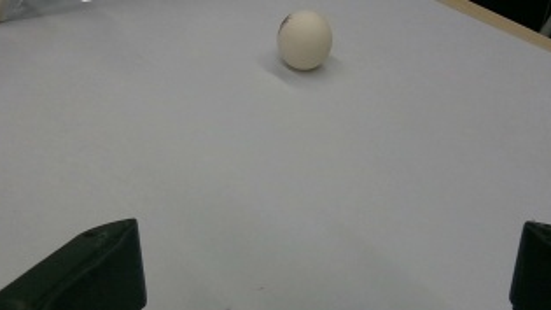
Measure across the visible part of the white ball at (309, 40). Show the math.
Real size ≈ 3.7 cm
Endpoints: (278, 40), (331, 40)
Apparent size = 331 - 278 = 53 px
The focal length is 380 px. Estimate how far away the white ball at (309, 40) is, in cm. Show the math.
Depth = focal length · real size / apparent size = 380 · 3.7 / 53 = 26.5 cm
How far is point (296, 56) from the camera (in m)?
0.266
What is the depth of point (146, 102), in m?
0.238
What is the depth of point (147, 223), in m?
0.184
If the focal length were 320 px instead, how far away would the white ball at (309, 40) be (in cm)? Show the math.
Depth = focal length · real size / apparent size = 320 · 3.7 / 53 = 22.3 cm
